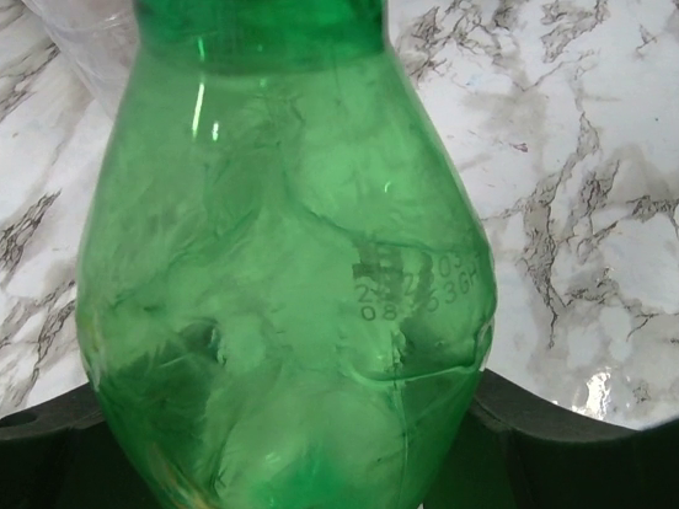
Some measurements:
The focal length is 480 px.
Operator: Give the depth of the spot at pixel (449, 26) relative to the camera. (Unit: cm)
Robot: 36.1
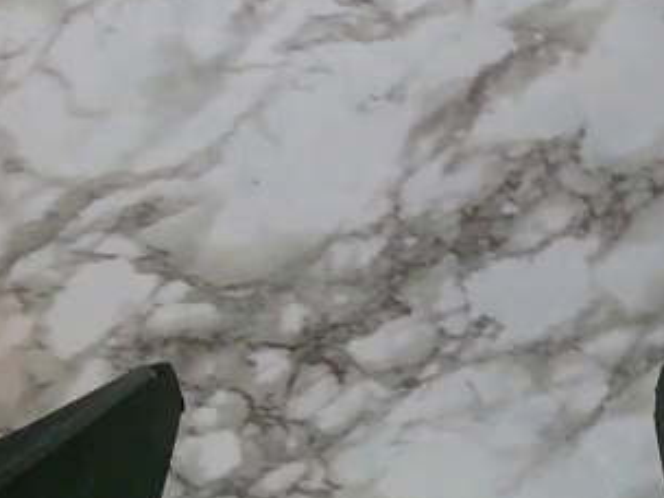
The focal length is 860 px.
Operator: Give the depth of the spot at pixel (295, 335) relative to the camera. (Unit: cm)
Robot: 39.5
